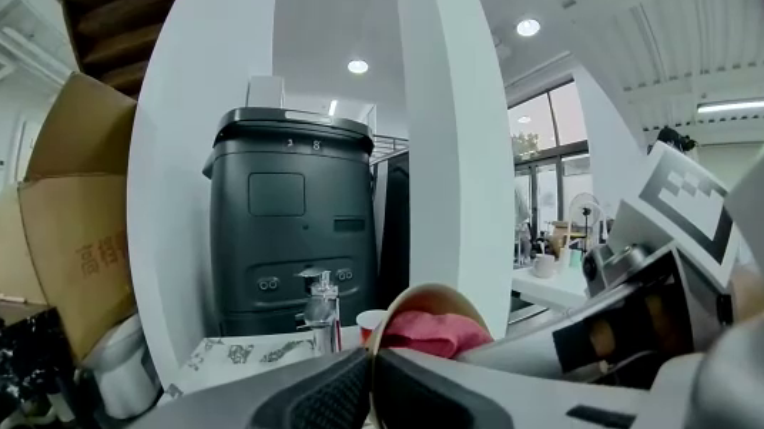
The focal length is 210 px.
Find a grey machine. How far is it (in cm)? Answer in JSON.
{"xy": [290, 177], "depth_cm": 58.1}
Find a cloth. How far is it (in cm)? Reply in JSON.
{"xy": [442, 337], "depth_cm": 10.9}
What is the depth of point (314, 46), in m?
3.161
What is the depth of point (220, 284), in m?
0.546
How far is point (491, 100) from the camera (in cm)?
47.7
